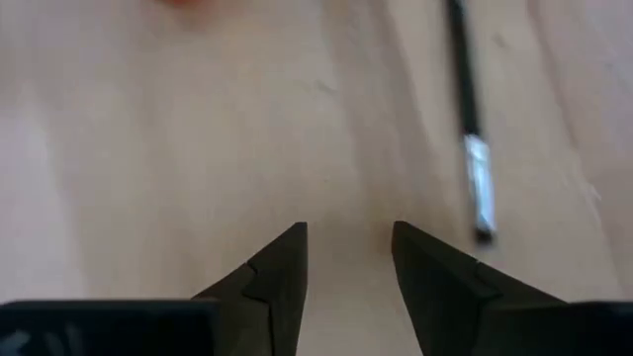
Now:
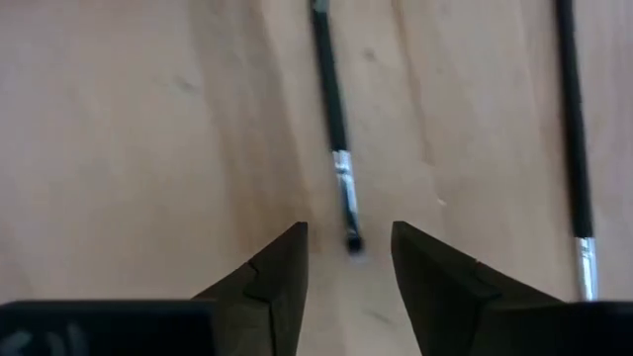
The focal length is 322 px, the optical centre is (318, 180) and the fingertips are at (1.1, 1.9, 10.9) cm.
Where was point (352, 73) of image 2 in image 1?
[487, 66]
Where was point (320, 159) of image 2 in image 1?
[453, 152]
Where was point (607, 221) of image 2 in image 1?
out of view
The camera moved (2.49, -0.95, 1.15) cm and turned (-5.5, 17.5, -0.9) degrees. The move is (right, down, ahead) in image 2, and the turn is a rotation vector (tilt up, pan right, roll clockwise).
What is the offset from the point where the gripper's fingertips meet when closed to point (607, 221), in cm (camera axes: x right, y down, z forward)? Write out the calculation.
Match in image 1: out of view, so can't triangulate
Depth by eye ≈ 13.3 cm
Right of the camera ≈ 12.1 cm
Down from the camera ≈ 1.7 cm
Offset = (right, down, depth) − fingertips = (12.1, 1.7, 13.3) − (1.1, 1.9, 10.9) = (11.0, -0.2, 2.4) cm
Would the fingertips close on that exact spot? no
